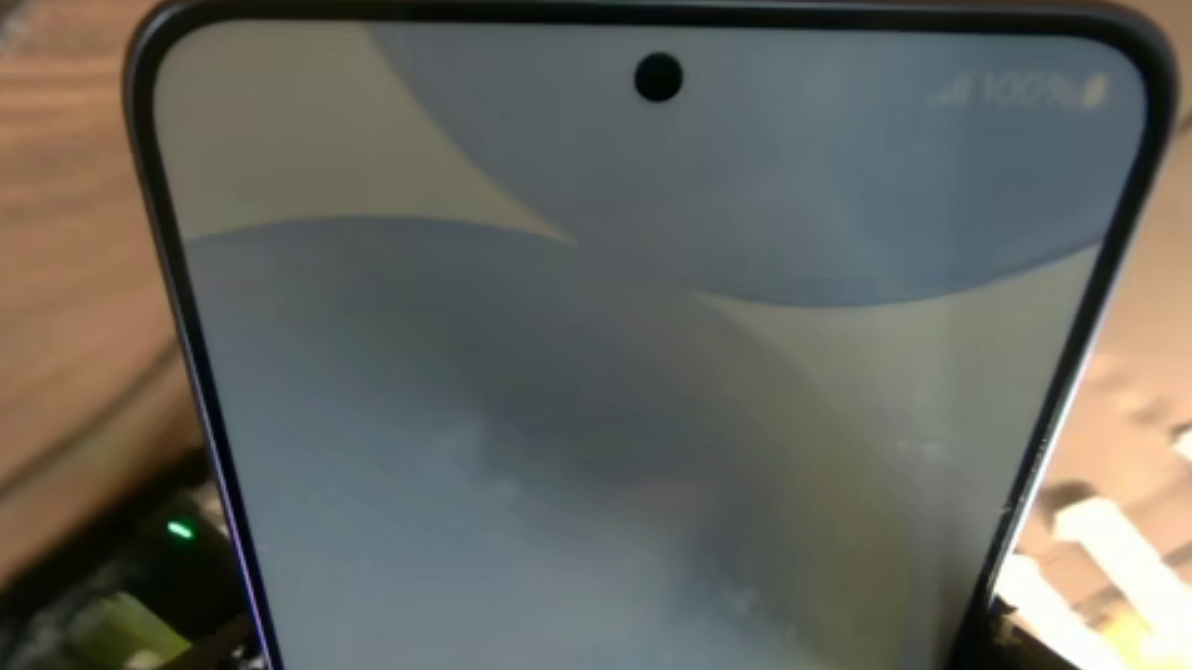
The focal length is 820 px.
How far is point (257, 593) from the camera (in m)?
0.081
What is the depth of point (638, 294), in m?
0.068
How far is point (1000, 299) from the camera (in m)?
0.067
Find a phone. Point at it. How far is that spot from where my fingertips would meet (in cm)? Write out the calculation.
Where the fingertips would meet: pixel (571, 654), depth ~ 9.5 cm
Phone: pixel (641, 259), depth ~ 6.7 cm
Forward = object depth - fingertip depth = 6.7 - 9.5 = -2.8 cm
Right of the fingertips ~ 0.6 cm
Down from the fingertips ~ -4.2 cm
Total distance = sqrt(forward**2 + right**2 + down**2) = sqrt((-2.8)**2 + 0.6**2 + (-4.2)**2) = 5.1 cm
